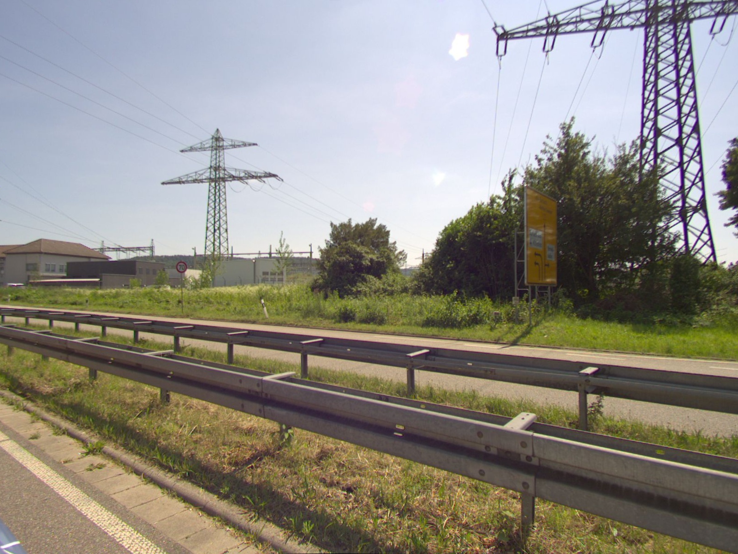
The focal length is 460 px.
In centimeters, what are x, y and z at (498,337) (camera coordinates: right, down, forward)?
(427, 194, 1562)

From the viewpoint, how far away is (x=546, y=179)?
2494 centimetres

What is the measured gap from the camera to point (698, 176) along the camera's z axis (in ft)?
86.5

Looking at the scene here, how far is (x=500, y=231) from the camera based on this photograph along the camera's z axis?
80.3ft

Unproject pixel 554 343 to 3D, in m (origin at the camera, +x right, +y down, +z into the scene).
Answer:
(5.68, 1.98, 14.62)

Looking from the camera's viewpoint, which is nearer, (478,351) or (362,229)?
(478,351)

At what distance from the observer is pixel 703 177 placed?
26.2 meters

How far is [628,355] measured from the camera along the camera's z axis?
42.0 ft

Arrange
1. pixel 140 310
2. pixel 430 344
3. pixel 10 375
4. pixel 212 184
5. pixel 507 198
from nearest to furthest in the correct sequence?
pixel 10 375
pixel 430 344
pixel 507 198
pixel 140 310
pixel 212 184

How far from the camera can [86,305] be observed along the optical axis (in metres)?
36.7

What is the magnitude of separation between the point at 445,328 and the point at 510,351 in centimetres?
457

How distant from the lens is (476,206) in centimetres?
2849

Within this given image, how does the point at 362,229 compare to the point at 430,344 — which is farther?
the point at 362,229

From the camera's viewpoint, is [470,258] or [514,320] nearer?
[514,320]

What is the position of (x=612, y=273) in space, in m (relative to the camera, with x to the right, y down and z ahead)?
(12.04, -0.19, 23.78)

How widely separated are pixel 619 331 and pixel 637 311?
5001 mm

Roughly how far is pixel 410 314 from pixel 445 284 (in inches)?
266

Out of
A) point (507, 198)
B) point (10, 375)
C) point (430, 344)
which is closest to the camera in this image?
point (10, 375)

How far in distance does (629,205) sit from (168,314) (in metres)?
26.1

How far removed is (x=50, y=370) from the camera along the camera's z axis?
271 inches

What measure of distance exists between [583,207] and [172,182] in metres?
59.7

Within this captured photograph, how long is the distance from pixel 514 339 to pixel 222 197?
58318 millimetres

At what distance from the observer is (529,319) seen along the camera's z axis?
54.9 ft
